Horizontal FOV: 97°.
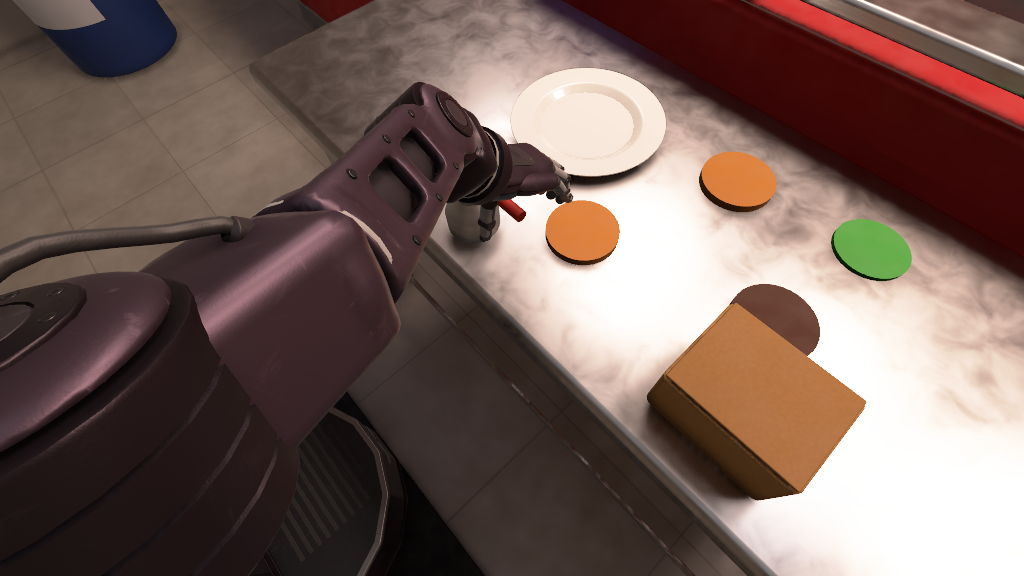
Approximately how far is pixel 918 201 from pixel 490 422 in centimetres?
111.4

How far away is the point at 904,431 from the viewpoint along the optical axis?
532 millimetres

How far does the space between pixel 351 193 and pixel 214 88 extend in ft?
8.501

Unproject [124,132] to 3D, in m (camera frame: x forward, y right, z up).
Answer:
(2.077, -1.752, 0.703)

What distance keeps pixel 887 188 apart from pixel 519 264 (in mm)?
575

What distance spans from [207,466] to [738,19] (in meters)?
0.958

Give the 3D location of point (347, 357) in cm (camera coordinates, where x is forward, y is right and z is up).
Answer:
(16.9, -6.0, -2.6)

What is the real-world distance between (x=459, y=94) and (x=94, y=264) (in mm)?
1749

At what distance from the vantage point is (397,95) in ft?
2.780

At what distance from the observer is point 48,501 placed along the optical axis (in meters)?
0.088

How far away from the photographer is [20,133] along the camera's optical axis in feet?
6.896

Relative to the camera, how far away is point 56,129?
6.906 ft

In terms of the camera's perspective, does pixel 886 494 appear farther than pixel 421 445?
No

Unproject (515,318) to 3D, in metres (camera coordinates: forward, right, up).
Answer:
(0.621, 0.005, -0.041)

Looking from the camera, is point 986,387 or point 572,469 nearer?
point 986,387

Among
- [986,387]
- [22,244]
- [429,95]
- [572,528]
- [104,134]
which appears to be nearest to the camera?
[22,244]

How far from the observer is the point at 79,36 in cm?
208.0

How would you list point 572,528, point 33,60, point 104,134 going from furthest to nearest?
point 33,60 → point 104,134 → point 572,528

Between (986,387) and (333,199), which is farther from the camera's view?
(986,387)

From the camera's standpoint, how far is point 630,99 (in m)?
0.797

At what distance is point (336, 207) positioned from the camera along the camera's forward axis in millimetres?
177

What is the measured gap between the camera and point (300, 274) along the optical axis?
14.7cm

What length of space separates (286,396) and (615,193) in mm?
643
